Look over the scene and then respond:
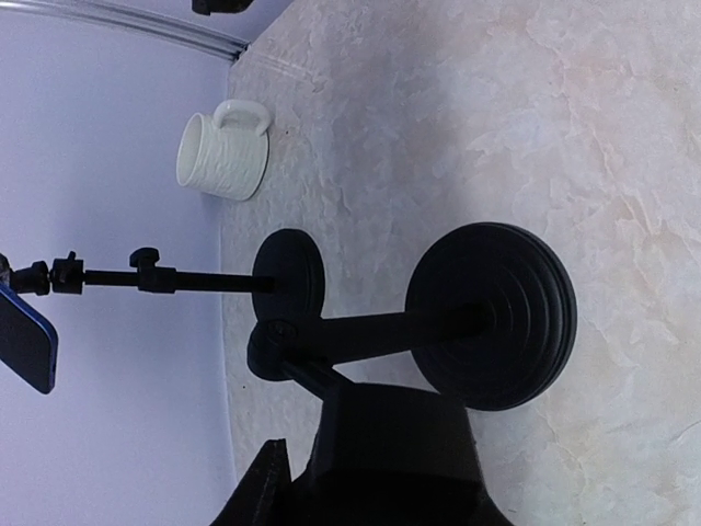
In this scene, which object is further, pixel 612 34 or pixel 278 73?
pixel 278 73

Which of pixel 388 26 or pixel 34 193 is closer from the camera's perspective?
pixel 388 26

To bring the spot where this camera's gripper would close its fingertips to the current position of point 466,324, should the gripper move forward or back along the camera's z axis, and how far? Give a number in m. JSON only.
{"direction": "forward", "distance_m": 0.102}

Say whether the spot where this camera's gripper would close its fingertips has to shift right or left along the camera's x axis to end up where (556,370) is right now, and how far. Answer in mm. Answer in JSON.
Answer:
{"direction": "right", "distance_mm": 109}

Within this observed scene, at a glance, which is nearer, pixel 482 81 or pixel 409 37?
pixel 482 81

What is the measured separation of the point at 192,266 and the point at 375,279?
334 millimetres

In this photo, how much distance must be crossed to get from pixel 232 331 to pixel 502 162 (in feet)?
1.276

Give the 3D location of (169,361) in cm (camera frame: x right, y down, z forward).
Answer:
(-24.9, 13.2, 47.7)

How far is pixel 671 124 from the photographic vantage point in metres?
0.142

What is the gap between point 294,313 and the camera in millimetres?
352

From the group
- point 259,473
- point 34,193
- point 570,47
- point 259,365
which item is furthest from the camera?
point 34,193

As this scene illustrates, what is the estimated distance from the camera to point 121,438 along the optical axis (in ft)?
1.346

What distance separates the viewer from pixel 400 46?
0.289 metres

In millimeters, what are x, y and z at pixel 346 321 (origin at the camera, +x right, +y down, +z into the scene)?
(-2, 21, 140)

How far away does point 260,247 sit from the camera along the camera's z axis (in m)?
0.436

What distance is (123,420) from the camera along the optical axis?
41.8cm

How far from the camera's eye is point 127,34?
47.9 centimetres

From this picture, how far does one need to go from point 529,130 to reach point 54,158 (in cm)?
54.5

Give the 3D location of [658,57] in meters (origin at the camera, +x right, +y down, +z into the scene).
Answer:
(0.168, -0.113, 0.143)

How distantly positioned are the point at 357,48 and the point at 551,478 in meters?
0.377

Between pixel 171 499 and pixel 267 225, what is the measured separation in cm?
40.7

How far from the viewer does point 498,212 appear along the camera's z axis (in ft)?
0.730

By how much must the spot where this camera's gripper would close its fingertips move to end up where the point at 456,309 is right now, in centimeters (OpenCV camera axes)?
(5.4, -2.7, 10.4)

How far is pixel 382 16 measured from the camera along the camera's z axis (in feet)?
1.007

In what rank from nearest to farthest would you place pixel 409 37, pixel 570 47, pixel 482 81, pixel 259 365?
pixel 259 365 < pixel 570 47 < pixel 482 81 < pixel 409 37

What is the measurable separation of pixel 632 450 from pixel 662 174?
5.65 inches

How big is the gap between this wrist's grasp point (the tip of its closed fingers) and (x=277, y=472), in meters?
0.027
